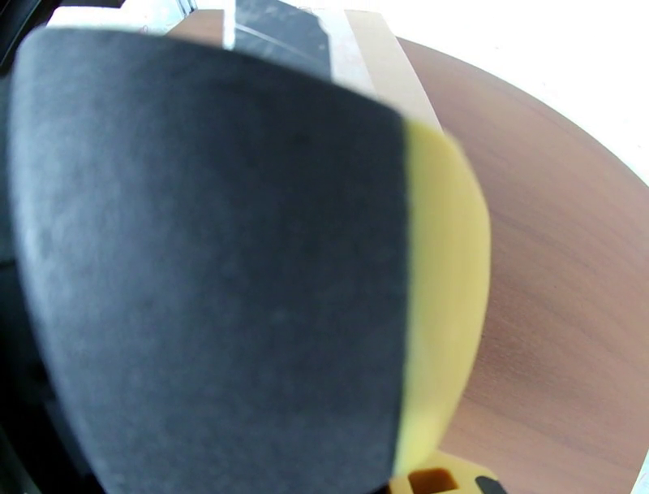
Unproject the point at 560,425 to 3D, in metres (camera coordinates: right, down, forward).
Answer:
(0.274, 0.169, 0.265)

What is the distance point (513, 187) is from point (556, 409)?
26.7 centimetres

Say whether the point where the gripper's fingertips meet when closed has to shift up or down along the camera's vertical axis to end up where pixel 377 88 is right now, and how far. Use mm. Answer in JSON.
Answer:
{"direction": "up", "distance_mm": 171}

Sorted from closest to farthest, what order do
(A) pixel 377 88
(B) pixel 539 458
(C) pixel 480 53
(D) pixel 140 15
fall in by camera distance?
(A) pixel 377 88 < (B) pixel 539 458 < (C) pixel 480 53 < (D) pixel 140 15

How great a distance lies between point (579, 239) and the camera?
326 mm

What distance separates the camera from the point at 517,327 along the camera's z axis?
0.997 ft

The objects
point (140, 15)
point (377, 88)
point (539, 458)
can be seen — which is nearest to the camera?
point (377, 88)

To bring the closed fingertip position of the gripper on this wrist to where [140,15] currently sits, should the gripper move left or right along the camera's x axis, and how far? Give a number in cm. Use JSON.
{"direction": "left", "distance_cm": 36.9}

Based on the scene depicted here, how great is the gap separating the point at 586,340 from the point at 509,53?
448 mm

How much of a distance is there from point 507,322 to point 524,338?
0.03 metres

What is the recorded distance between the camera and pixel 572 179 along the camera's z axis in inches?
13.83

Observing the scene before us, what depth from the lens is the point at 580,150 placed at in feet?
1.20

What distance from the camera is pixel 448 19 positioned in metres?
0.40

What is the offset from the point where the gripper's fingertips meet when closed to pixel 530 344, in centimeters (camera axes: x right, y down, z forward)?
(22.8, 2.8, 20.8)

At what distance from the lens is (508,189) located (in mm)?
352

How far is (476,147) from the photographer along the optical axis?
1.221 ft

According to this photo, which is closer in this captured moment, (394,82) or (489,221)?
(394,82)

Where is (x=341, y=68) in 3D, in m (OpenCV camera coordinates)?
(0.020, -0.142, 0.207)

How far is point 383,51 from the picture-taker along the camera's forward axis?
21.7 centimetres

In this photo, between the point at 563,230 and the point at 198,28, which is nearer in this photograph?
the point at 563,230

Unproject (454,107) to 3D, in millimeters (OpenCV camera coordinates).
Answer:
(194, -224, 394)

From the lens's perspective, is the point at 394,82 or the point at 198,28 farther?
the point at 198,28

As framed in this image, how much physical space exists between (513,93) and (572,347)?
0.38 metres

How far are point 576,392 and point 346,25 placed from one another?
1.438 ft

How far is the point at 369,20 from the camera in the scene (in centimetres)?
23.1

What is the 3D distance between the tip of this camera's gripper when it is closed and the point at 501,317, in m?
0.29

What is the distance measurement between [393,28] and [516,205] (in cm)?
38.7
